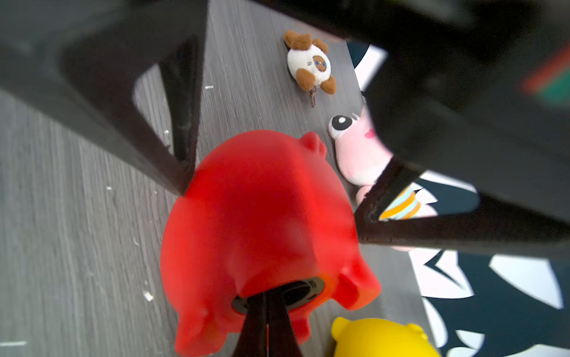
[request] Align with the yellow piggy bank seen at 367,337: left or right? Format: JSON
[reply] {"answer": "right"}
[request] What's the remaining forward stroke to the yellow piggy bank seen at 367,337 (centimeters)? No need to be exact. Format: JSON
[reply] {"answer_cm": 5}
